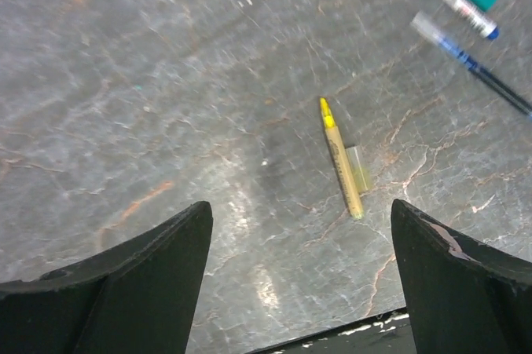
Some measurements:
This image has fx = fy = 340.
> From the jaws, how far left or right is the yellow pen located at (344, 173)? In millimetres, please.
35 mm to the right.
